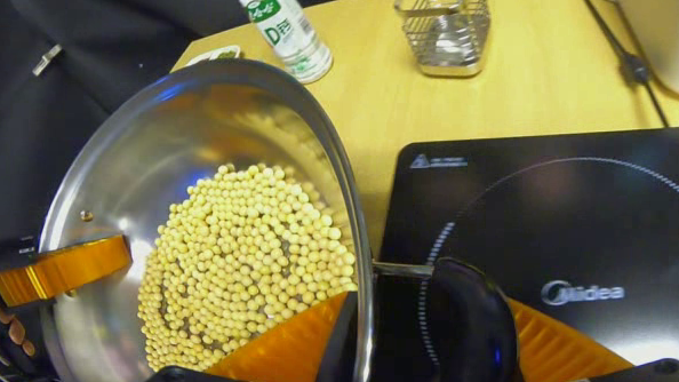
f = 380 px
<question>Say which is more distant from the camera: pixel (x=570, y=257) or pixel (x=498, y=199).
1. pixel (x=570, y=257)
2. pixel (x=498, y=199)</question>
<answer>2</answer>
<question>Does pixel (x=490, y=262) lie beyond 500mm of the camera?
1. Yes
2. No</question>
<answer>2</answer>
<question>What's the z-distance of pixel (x=660, y=349) from the camera?
1. 129mm
2. 76mm</question>
<answer>1</answer>
<question>What's the depth of pixel (x=442, y=220) in this frame?
1. 1107mm
2. 243mm
3. 518mm
4. 2364mm</question>
<answer>2</answer>
<question>Identify whichever of pixel (x=233, y=148) and pixel (x=454, y=88) lies farther from the camera.
1. pixel (x=454, y=88)
2. pixel (x=233, y=148)</question>
<answer>1</answer>
